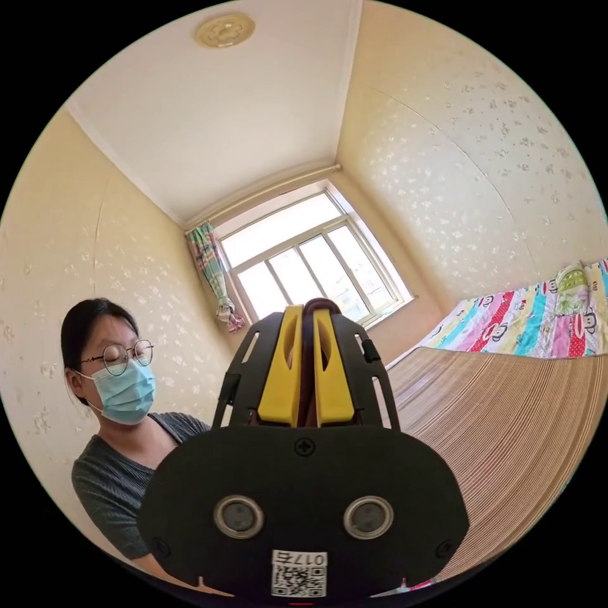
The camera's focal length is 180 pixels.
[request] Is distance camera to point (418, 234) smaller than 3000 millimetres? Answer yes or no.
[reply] yes
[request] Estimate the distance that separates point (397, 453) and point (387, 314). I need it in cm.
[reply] I'd say 202.0 centimetres.
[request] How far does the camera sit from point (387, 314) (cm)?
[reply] It's 185.1 centimetres away.
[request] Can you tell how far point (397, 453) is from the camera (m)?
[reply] Somewhere near 0.040 metres.
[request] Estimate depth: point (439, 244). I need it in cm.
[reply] Its depth is about 141.6 centimetres.
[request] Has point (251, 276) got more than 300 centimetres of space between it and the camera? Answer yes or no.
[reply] no
